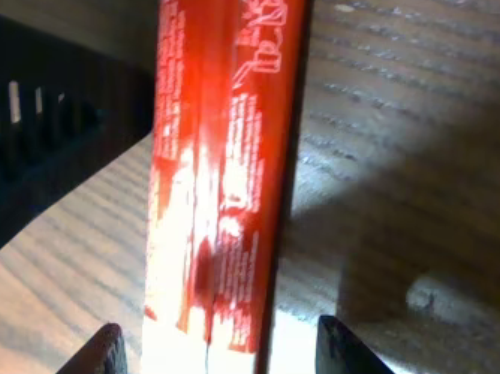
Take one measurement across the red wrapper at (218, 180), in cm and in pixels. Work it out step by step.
Physical size ≈ 3.0 cm
Endpoints: (151, 173), (291, 188)
Size in the image = √((291 − 151)² + (188 − 173)²) = 141 px
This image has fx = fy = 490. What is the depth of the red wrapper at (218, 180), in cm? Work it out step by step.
Depth = focal length × physical size ÷ size in the image = 490 × 3.0 ÷ 141 = 10.4 cm
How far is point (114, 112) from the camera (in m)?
0.100
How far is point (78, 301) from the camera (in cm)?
14.5
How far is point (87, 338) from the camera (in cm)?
14.6
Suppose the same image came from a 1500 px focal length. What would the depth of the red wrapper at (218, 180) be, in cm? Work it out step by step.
Depth = focal length × physical size ÷ size in the image = 1500 × 3.0 ÷ 141 = 31.9 cm
